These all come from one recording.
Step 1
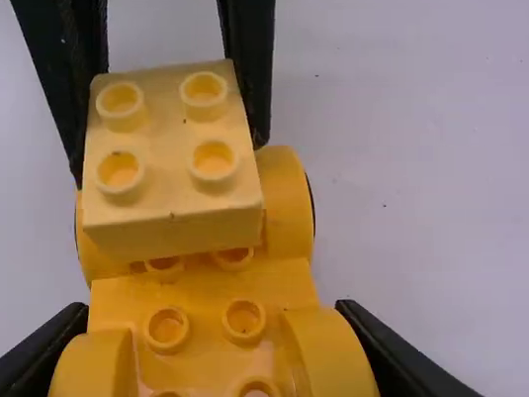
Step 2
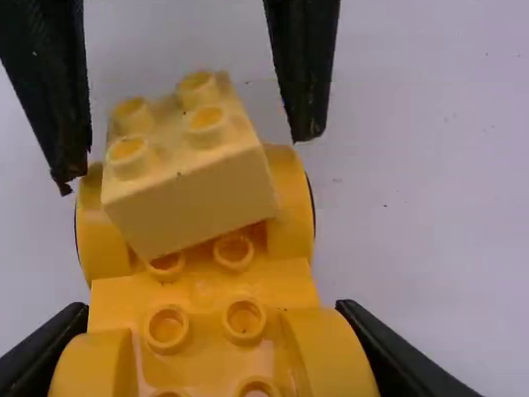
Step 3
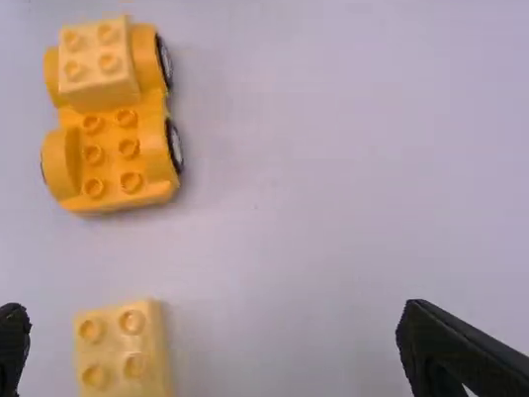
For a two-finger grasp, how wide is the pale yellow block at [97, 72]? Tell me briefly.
The pale yellow block at [97, 72]: about 3 cm.
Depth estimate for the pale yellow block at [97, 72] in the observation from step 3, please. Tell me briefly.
Looks like 17 cm.
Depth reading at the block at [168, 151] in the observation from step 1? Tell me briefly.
8 cm from the camera.
